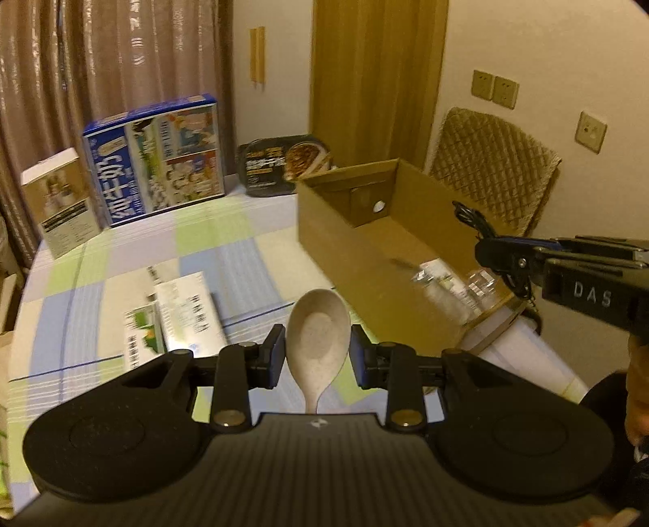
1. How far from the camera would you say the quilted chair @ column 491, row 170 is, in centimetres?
Maybe 77.2 cm.
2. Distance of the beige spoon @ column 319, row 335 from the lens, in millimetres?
It's about 151 mm away.
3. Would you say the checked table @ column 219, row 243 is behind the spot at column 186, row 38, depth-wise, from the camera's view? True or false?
false
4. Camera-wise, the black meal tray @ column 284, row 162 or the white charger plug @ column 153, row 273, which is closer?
Looks like the white charger plug.
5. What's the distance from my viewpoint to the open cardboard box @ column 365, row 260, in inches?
Estimated at 13.6 in.
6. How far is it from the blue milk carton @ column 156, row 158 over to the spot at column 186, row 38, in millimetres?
Best guess: 985 mm.
